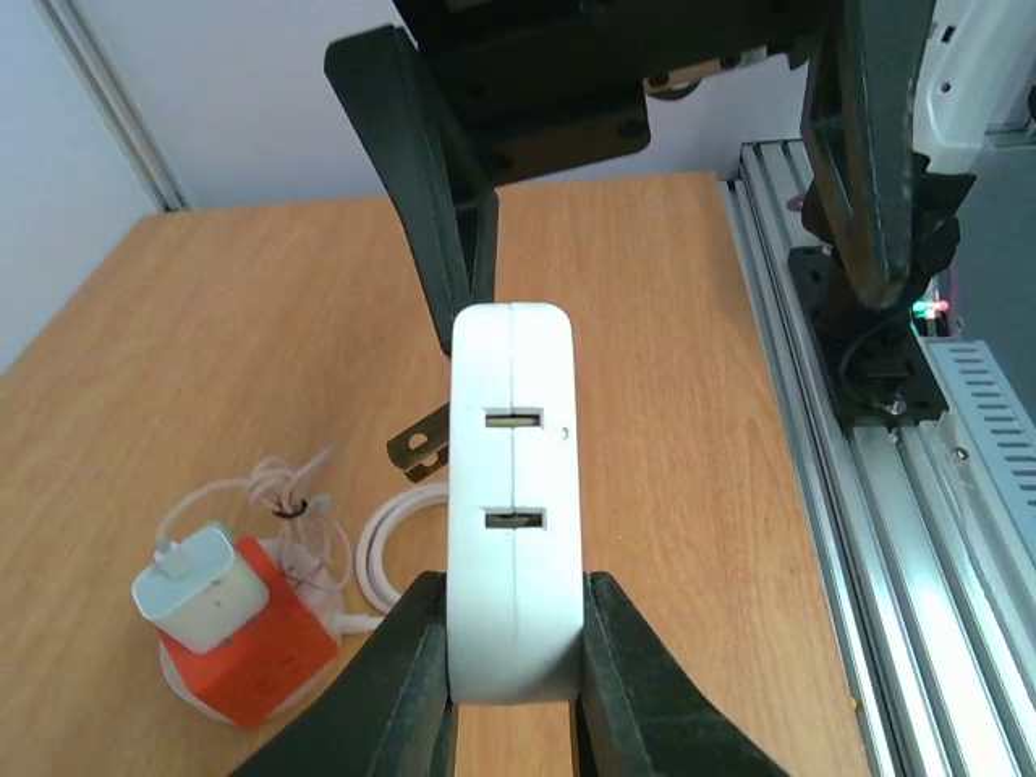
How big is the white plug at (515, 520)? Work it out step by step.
Physical size ≈ 5.1 cm
Endpoints: (515, 305), (515, 701)
Apparent size = 701 - 305 = 396 px
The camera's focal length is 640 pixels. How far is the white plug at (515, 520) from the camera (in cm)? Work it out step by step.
Distance = focal length * physical size / apparent size = 640 * 5.1 / 396 = 8.2 cm
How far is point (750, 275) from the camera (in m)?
0.57
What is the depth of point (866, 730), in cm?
31.6
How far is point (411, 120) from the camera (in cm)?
13.8
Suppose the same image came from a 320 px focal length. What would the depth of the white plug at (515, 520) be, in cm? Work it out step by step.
Distance = focal length * physical size / apparent size = 320 * 5.1 / 396 = 4.1 cm
